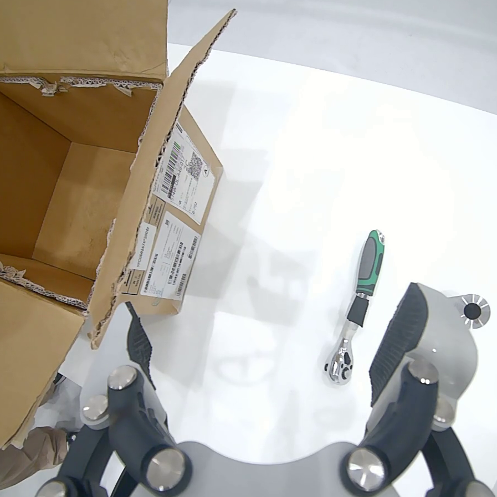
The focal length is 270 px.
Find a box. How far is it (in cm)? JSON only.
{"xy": [78, 177], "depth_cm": 43.3}
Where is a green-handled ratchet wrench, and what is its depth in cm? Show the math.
Pixel: (339, 367)
Opposite edges: (334, 383), (376, 230)
Size in pixels = sqrt((376 - 334)^2 + (383 - 230)^2) = 159 px
Real size ≈ 20.3 cm
Depth = focal length * real size / size in pixels = 270 * 20.3 / 159 = 34.5 cm
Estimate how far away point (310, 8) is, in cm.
115.3
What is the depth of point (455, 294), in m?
0.34
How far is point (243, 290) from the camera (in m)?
0.38
